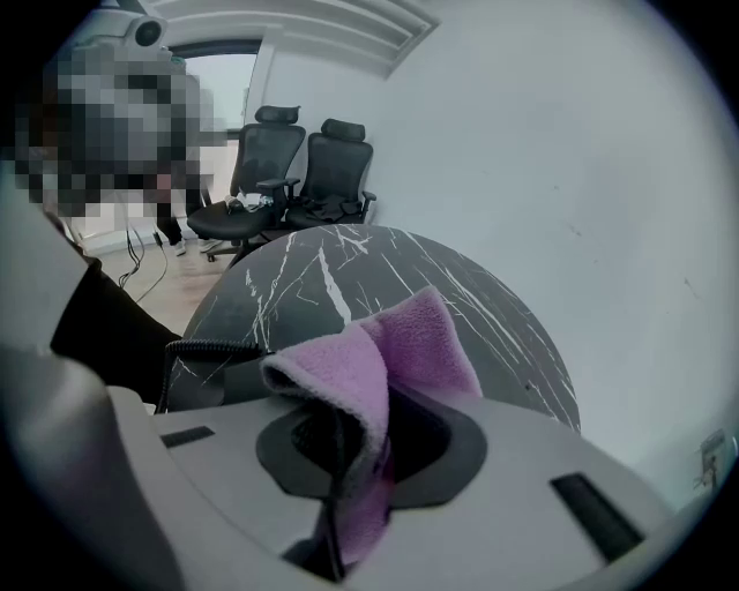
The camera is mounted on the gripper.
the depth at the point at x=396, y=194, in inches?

Close to 39.9 in.

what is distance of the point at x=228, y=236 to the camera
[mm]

724 mm from the camera.

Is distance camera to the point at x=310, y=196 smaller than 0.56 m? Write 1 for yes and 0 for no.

0

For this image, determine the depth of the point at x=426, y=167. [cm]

Somewhere near 77.0 cm.

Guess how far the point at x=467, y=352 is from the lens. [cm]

Close to 25.9 cm.

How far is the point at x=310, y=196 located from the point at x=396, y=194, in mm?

Approximately 680 mm.

